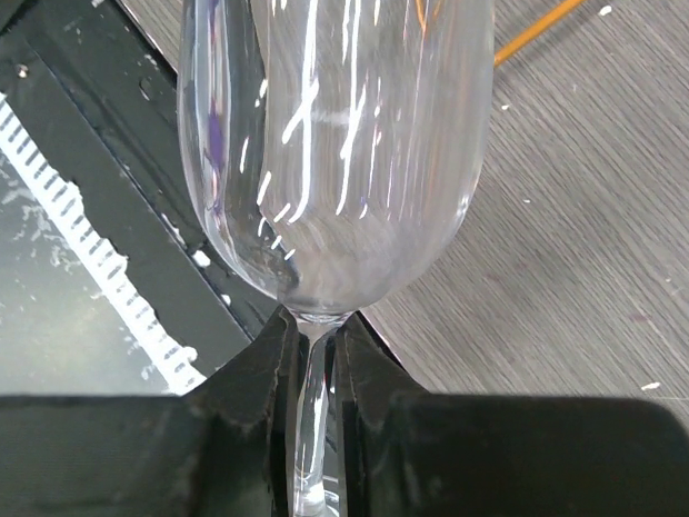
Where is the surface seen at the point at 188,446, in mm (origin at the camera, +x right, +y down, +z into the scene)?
(-10, 13, 32)

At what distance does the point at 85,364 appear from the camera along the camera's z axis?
32.2 centimetres

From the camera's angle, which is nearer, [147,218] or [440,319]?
[440,319]

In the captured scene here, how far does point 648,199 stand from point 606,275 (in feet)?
0.136

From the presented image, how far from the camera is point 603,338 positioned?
248mm

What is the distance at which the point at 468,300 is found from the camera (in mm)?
262

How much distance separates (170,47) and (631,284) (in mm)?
292

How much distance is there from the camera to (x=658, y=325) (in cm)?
24.1

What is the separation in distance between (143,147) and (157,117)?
0.068 feet

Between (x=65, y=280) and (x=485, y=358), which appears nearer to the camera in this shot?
(x=485, y=358)

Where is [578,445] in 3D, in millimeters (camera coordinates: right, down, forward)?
(16, 13, 32)

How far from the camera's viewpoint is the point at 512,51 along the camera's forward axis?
0.244m

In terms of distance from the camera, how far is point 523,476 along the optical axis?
31mm

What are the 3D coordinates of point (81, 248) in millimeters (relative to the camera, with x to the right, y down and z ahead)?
(-176, -7, 314)

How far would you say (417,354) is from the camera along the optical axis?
0.270m

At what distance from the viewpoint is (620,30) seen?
234mm

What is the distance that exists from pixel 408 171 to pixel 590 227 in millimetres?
190

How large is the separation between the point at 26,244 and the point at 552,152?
339mm

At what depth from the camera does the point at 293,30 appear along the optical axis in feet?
0.276

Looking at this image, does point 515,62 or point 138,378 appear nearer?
point 515,62

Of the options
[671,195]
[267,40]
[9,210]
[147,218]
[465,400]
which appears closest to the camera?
[465,400]

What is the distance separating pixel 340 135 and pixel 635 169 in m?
0.209

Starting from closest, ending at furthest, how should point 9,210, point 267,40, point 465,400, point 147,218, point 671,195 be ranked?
1. point 465,400
2. point 267,40
3. point 671,195
4. point 147,218
5. point 9,210
